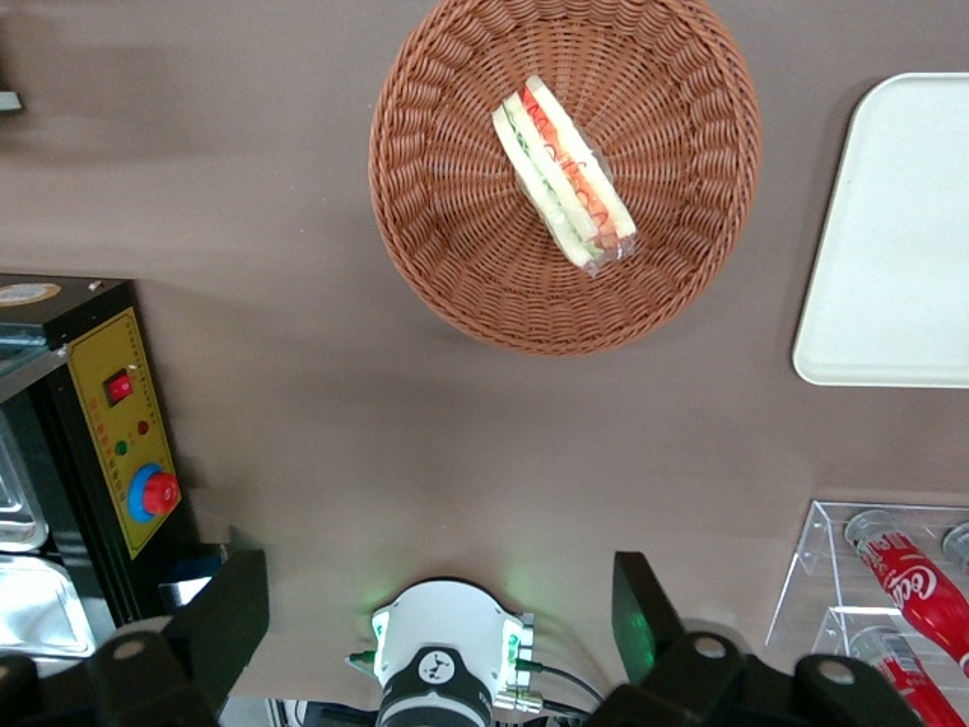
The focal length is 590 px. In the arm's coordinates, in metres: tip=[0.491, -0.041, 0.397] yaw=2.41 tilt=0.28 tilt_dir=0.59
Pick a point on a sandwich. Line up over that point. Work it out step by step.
Sandwich: at (563, 174)
Going straight down, the gripper lands at: (501, 246)
Error right in the image ≈ 0.047 m
Error up in the image ≈ 0.068 m
Image right, in the arm's axes = (cos(yaw), sin(yaw)) = (cos(2.41), sin(2.41)) = (-0.744, 0.668)
Image up, in the arm's axes = (-sin(yaw), cos(yaw)) = (-0.668, -0.744)
Move = error right × image right + error up × image up = 0.047 × (-0.744, 0.668) + 0.068 × (-0.668, -0.744) = (-0.080, -0.019) m
Goal = tip + move = (0.491, -0.041) + (-0.080, -0.019) = (0.411, -0.060) m
Distance to move = √((-0.080)² + (-0.019)²) = 0.082 m
Lined up before the move (within 0.02 m)? 0.082 ≥ 0.02, so no
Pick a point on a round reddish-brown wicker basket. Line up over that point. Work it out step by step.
Round reddish-brown wicker basket: at (454, 273)
Going straight down, the gripper lands at: (501, 246)
Error right in the image ≈ -0.040 m
Error up in the image ≈ -0.021 m
Image right, in the arm's axes = (cos(yaw), sin(yaw)) = (cos(2.41), sin(2.41)) = (-0.744, 0.668)
Image up, in the arm's axes = (-sin(yaw), cos(yaw)) = (-0.668, -0.744)
Move = error right × image right + error up × image up = -0.040 × (-0.744, 0.668) + (-0.021) × (-0.668, -0.744) = (0.044, -0.011) m
Goal = tip + move = (0.491, -0.041) + (0.044, -0.011) = (0.535, -0.052) m
Distance to move = √(0.044² + (-0.011)²) = 0.045 m
Lined up before the move (within 0.02 m)? 0.045 ≥ 0.02, so no
